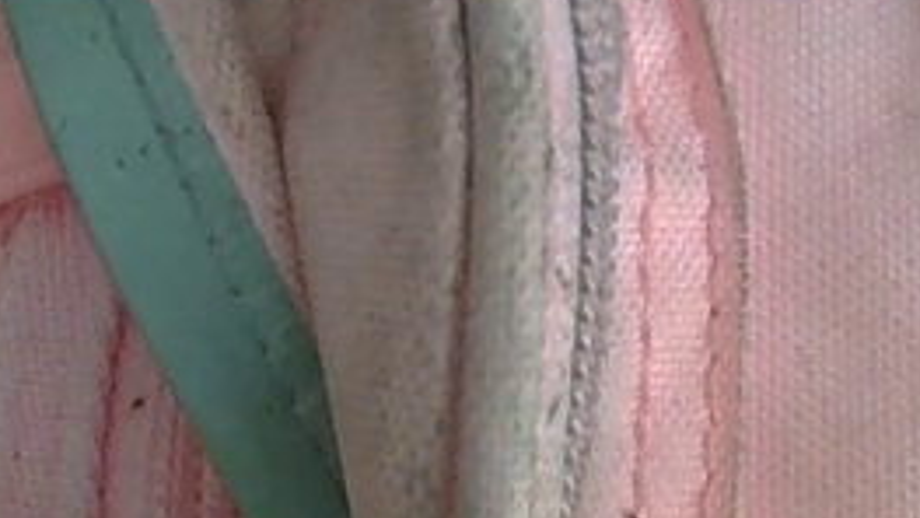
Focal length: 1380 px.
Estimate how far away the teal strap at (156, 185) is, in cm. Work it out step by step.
Real span: about 1.0 cm
Edges: (86, 218), (219, 156)
Span in the image = sqrt((219 - 86)^2 + (218 - 156)^2) = 147 px
Distance from the camera = focal length * real span / span in the image = 1380 * 1.0 / 147 = 9.4 cm
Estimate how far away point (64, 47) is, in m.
0.099
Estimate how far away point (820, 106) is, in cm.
10.8
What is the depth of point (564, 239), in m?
0.081
